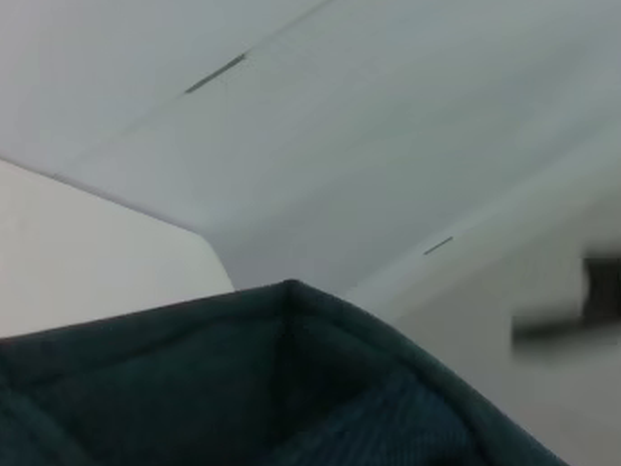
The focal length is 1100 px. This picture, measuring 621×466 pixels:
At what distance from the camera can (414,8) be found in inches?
27.90

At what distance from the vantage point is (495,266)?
1.527 metres

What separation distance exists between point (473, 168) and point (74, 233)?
0.511 meters

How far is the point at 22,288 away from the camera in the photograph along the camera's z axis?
0.604 m

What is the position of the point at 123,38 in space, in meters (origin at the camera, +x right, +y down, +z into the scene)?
(-0.100, -0.104, 0.592)

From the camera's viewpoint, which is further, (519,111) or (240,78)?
(519,111)

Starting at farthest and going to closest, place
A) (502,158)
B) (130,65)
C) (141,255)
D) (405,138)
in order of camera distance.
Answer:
(502,158) > (405,138) > (141,255) > (130,65)

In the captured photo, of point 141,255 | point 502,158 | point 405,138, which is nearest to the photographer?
point 141,255

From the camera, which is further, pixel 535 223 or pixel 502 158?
pixel 535 223

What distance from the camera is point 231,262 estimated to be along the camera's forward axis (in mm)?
1031

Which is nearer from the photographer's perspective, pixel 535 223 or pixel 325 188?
pixel 325 188

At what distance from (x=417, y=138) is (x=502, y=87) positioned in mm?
85

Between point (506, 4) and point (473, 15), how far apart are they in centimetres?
2.8

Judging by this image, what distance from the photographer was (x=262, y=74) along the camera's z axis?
2.309 feet

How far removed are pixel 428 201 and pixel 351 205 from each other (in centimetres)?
12.9

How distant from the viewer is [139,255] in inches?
30.86

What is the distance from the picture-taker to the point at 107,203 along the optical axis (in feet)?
2.546

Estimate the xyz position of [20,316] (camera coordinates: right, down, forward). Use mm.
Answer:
(-150, 43, 586)

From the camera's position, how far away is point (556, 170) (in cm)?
125.8

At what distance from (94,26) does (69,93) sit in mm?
63

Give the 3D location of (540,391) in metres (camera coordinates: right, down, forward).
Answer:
(0.318, 0.219, 1.520)

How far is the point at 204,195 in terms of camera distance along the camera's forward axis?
0.854 metres

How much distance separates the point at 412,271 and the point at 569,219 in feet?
0.903
